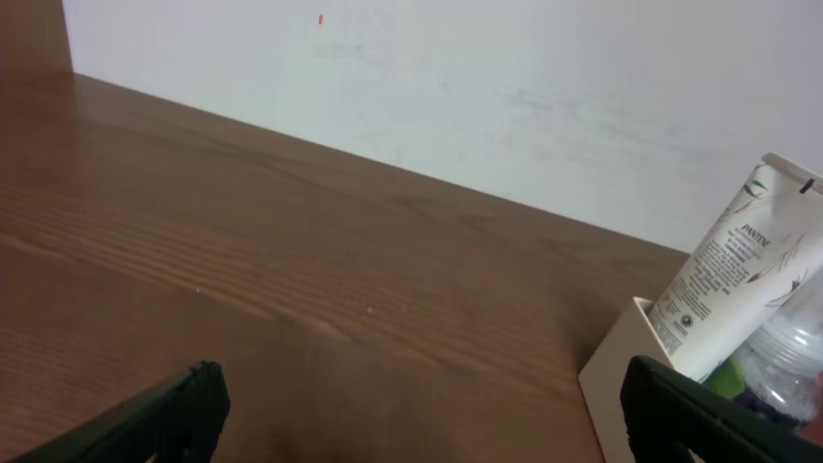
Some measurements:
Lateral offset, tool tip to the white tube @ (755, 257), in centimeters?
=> Right by 19.7 cm
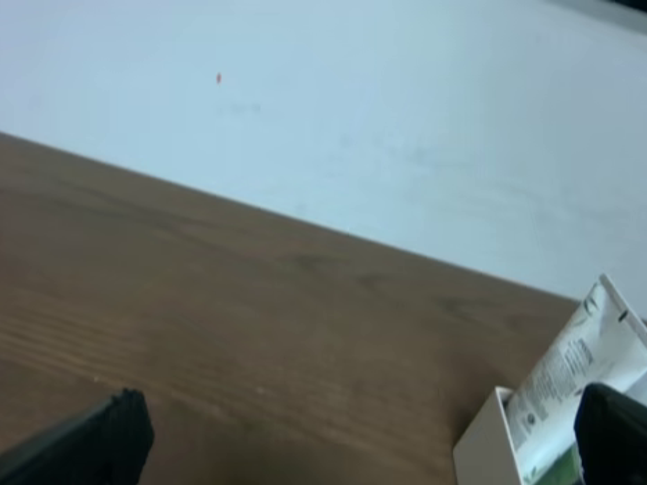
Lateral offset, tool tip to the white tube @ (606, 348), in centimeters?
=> Right by 16.4 cm
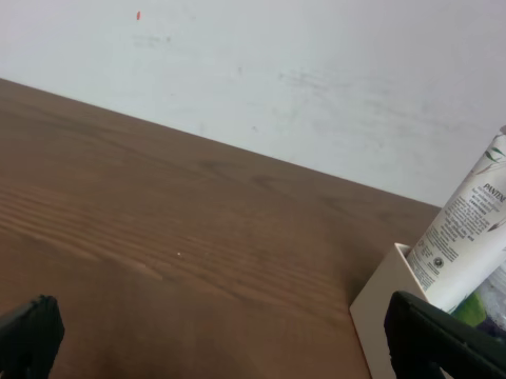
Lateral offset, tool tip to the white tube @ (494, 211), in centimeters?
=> Right by 19.7 cm
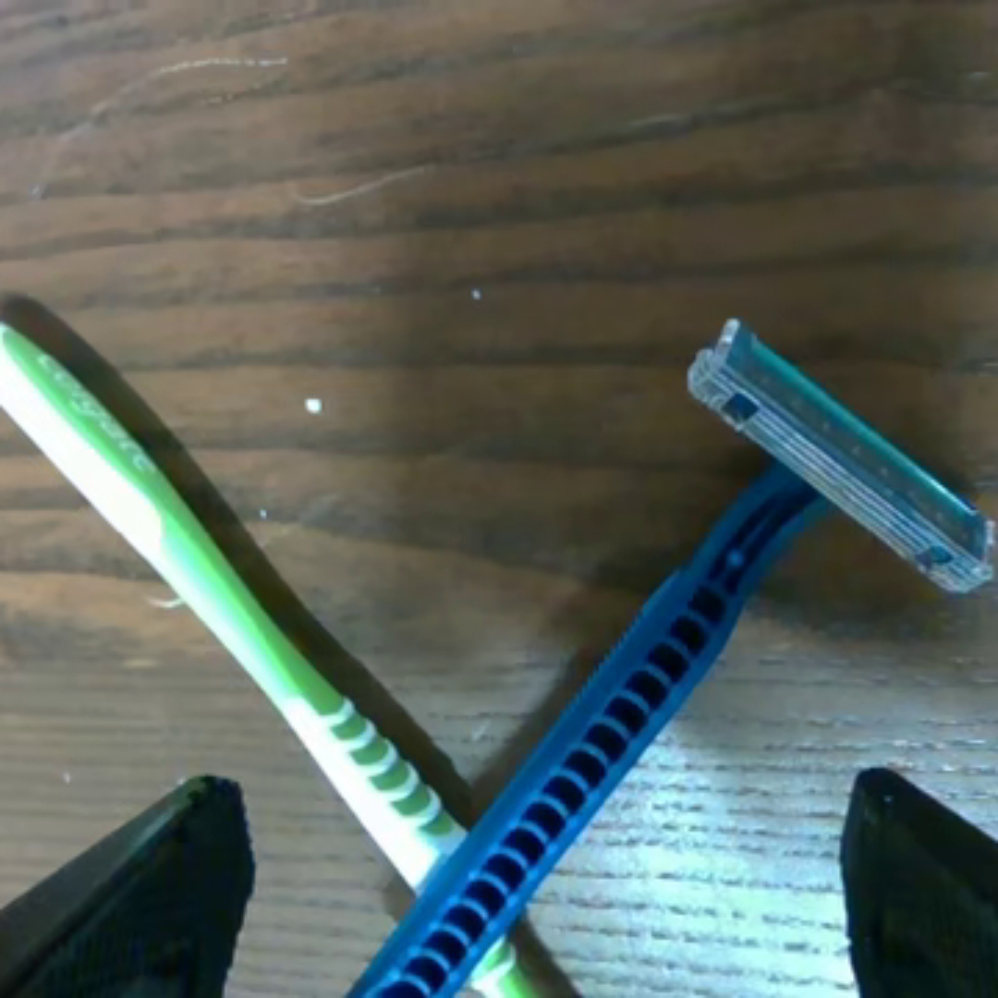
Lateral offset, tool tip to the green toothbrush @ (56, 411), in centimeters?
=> Left by 7.5 cm
